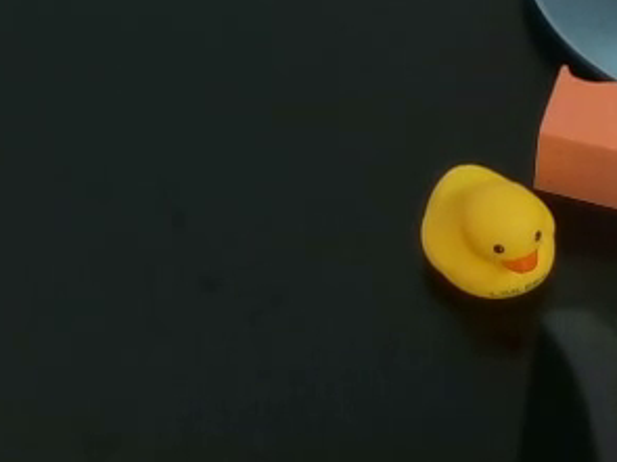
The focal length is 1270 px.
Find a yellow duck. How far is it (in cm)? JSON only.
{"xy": [488, 233], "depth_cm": 45.5}
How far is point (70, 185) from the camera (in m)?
0.54
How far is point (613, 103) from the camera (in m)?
0.49
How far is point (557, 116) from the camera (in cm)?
48.6
